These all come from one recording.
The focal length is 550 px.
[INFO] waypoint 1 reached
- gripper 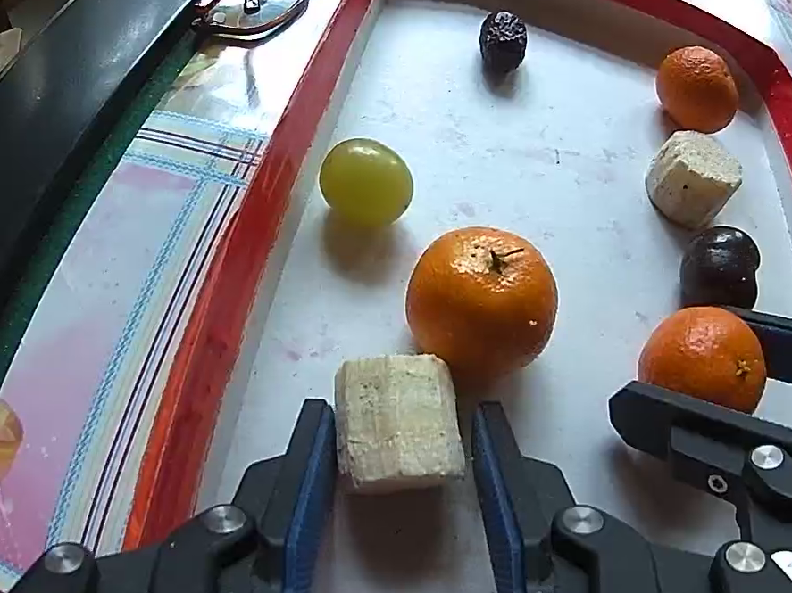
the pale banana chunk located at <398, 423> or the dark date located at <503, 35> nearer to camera The pale banana chunk
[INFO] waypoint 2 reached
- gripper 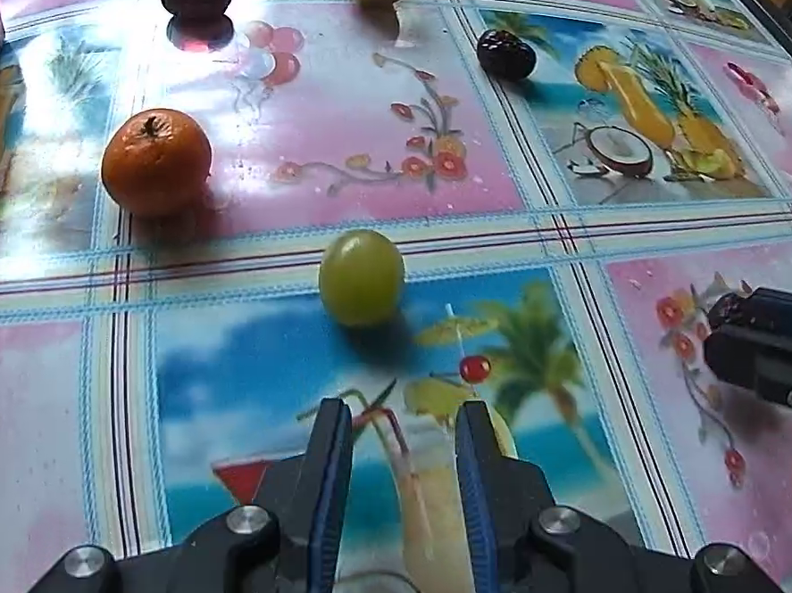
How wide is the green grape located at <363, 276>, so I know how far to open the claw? 2 cm
